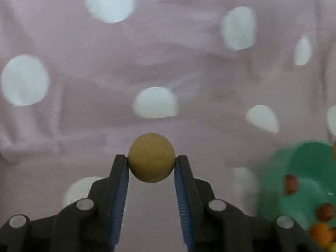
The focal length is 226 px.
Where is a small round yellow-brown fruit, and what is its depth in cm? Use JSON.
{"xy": [152, 158], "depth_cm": 11.2}
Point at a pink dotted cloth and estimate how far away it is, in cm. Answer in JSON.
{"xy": [80, 72], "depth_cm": 30.4}
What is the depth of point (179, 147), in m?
0.29
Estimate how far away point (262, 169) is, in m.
0.28
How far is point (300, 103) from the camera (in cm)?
39.6
